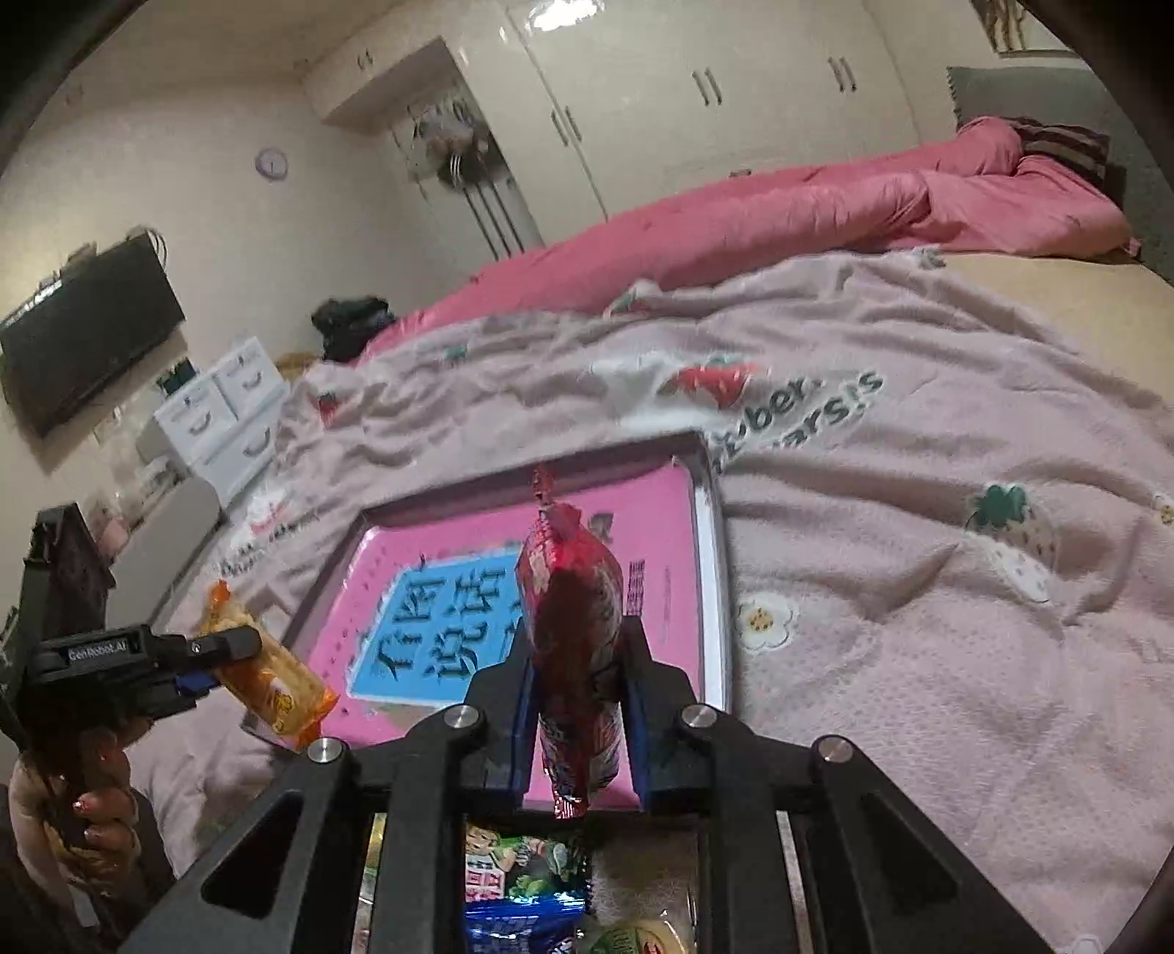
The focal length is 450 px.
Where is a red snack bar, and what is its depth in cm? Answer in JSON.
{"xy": [569, 577], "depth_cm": 8.1}
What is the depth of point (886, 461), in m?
0.20
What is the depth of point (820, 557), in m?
0.20
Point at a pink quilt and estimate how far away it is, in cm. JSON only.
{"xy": [797, 210], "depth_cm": 53.4}
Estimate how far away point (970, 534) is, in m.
0.16
